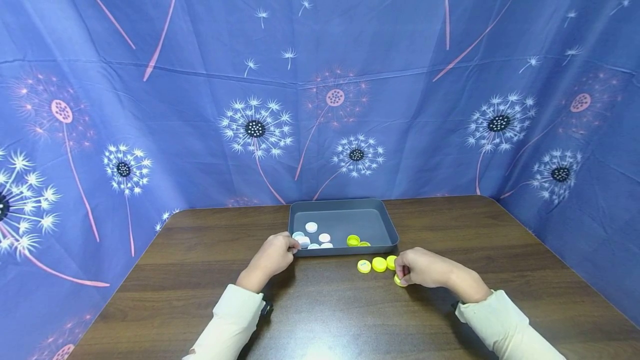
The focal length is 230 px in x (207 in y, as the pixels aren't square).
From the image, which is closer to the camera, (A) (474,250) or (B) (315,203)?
(A) (474,250)

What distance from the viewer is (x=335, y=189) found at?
72.2 cm

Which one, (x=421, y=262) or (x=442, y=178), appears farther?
(x=442, y=178)

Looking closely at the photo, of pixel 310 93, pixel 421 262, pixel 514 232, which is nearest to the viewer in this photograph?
pixel 421 262

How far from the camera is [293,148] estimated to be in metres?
0.62

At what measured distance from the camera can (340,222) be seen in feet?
2.17

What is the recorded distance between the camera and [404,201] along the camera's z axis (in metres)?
0.74

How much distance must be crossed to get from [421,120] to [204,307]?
67.4 cm

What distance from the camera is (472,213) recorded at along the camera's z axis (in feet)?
2.24

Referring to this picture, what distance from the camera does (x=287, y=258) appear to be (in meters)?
0.47

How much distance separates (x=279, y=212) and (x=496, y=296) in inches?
21.39

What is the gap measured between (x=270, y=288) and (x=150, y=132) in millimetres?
503

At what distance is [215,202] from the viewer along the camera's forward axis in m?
0.73

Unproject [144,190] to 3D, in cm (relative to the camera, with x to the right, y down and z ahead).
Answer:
(-45.4, 2.9, 62.2)

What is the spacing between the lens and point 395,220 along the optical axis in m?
0.66

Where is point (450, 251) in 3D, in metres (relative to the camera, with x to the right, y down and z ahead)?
(0.331, 0.190, 0.560)

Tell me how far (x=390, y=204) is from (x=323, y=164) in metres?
0.26

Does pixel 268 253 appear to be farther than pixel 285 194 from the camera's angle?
No

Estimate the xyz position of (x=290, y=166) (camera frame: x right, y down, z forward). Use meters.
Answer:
(-0.066, -0.044, 0.649)

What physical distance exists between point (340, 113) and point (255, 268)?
16.65 inches

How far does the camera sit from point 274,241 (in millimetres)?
475

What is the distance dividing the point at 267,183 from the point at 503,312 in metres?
0.57

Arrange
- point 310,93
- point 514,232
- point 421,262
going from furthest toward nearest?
point 514,232 → point 310,93 → point 421,262
